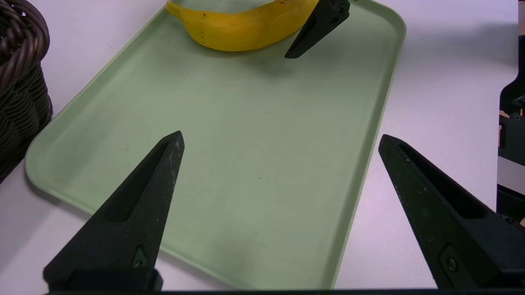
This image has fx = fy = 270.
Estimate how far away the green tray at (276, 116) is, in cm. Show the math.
Actual size ≈ 28.1 cm
Edges: (89, 83), (368, 162)
Size in pixels = √((368 - 89)² + (162 - 83)²) = 290 px
Distance = focal length × actual size / size in pixels = 270 × 28.1 / 290 = 26.2 cm
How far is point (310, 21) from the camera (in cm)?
24.1
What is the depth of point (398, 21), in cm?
35.1
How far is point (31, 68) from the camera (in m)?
0.159
